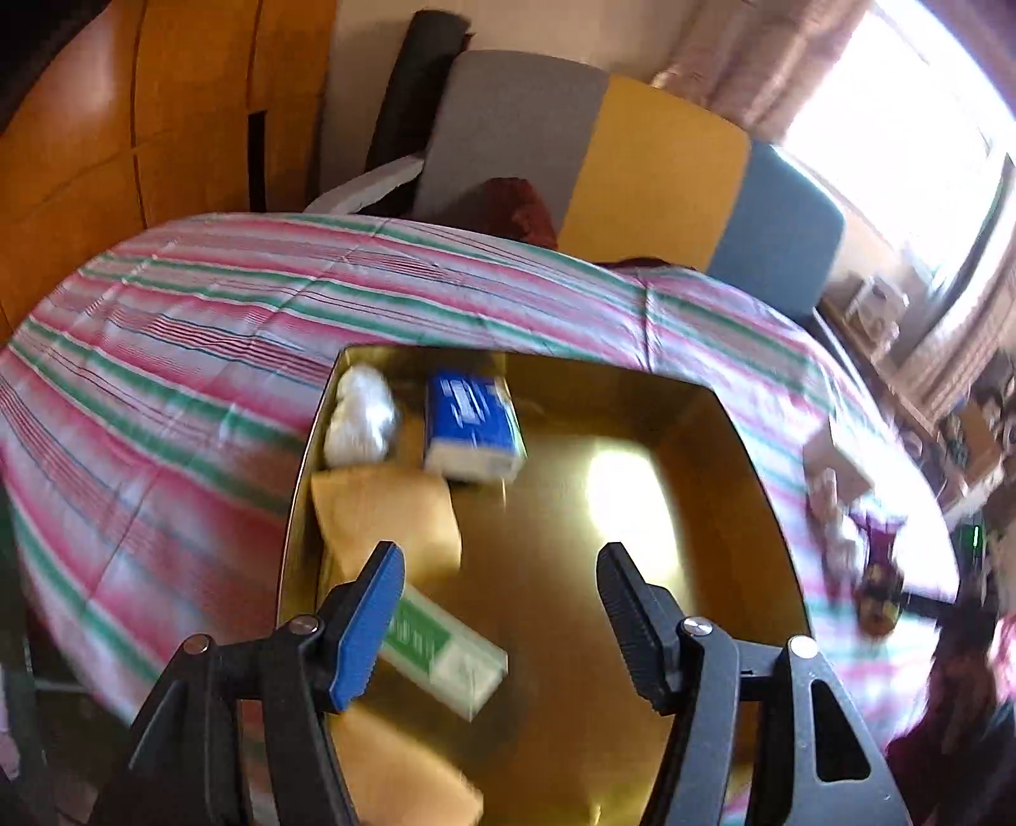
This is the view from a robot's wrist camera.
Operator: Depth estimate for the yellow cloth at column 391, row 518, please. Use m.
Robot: 0.183m.
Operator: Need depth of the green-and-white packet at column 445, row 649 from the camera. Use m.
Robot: 0.153m.
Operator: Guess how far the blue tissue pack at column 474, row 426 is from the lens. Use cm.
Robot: 21.7cm.
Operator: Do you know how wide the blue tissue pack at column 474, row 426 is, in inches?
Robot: 2.1in.
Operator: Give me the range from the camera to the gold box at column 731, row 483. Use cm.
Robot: 24.7cm.
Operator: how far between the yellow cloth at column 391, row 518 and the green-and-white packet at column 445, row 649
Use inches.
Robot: 2.7in.
